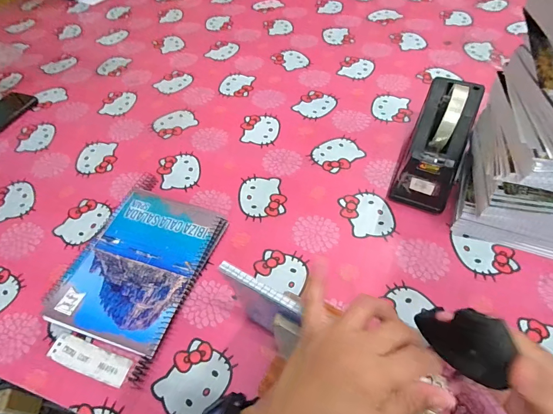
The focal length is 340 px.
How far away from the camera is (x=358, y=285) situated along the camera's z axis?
443mm

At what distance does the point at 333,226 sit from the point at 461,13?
72.6cm

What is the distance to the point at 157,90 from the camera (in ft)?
2.414

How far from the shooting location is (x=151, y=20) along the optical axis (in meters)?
0.958

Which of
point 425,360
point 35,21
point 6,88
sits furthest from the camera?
point 35,21

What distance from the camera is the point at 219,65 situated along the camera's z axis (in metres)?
0.779

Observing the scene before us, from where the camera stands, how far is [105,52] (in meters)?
0.859

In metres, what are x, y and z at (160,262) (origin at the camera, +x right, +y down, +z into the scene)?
(-0.151, 0.072, 0.447)

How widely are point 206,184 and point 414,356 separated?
0.418 m

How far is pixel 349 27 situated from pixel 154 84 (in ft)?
1.608

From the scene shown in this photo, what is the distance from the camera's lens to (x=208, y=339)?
418 millimetres

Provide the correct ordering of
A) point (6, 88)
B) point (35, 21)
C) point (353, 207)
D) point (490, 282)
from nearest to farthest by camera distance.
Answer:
point (490, 282), point (353, 207), point (6, 88), point (35, 21)

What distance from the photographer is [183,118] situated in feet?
2.212

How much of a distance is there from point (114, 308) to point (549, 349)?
0.504 meters

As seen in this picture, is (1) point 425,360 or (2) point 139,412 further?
(2) point 139,412

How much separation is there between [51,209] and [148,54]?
47.4 centimetres

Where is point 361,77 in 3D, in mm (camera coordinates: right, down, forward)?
(178, -272, 719)

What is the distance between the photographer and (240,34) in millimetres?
866

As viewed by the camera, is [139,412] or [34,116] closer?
[139,412]

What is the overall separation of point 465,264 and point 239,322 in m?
0.304

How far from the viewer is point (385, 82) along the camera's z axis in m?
0.702

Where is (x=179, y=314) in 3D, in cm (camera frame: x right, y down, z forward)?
(-12.4, 13.7, 43.8)

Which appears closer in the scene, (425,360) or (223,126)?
(425,360)
